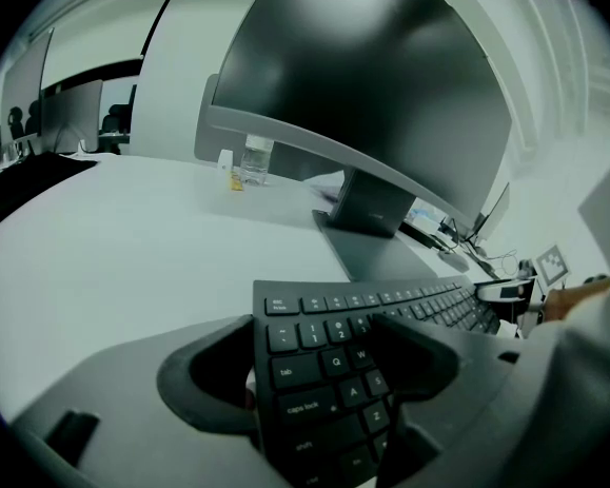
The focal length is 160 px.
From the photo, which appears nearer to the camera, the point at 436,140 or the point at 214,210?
the point at 436,140

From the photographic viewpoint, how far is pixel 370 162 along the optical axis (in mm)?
147

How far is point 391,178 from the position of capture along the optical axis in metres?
0.162

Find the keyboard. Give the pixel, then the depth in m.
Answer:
(425, 307), 0.124 m

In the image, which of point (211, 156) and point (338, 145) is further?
point (211, 156)

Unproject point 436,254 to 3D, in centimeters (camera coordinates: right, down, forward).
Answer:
(38.6, 3.5, 38.2)

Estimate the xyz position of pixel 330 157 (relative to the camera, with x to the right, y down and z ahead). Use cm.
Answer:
(2.3, -8.2, 13.8)

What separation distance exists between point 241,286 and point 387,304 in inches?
4.95

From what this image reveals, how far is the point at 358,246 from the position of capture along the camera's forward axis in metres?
0.242

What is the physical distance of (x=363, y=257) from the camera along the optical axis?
218 millimetres

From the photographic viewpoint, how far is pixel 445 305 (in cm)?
13.0

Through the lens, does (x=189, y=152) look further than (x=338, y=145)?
Yes

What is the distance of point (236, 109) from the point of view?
98 millimetres

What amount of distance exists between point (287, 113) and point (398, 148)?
0.126m

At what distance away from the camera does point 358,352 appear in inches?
3.62

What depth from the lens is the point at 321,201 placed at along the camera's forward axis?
40.1cm

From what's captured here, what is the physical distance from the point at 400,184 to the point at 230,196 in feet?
0.915

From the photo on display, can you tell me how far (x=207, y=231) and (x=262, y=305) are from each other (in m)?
0.130
